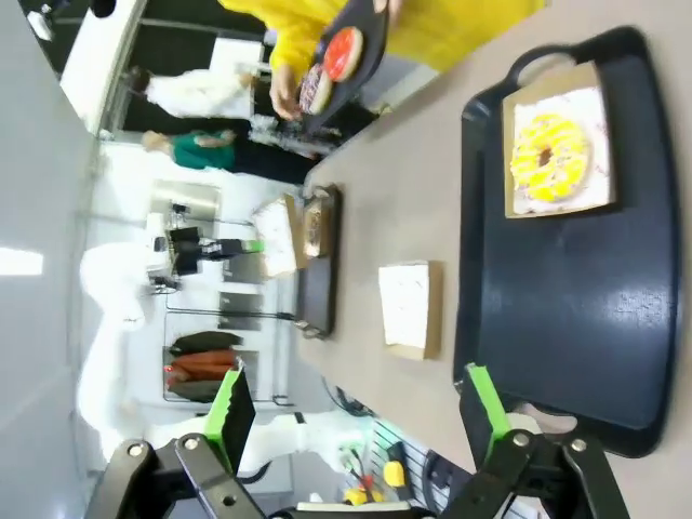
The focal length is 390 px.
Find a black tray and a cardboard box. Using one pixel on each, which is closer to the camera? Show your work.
Black tray: at (570, 300), depth ~ 34.9 cm
Cardboard box: at (409, 285), depth ~ 63.0 cm
Comparison: 34.9 < 63.0
Closer to the camera: black tray
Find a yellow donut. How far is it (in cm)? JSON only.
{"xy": [548, 164], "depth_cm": 34.0}
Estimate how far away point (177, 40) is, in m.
4.083
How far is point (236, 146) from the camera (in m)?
2.840
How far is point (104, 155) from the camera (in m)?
3.981
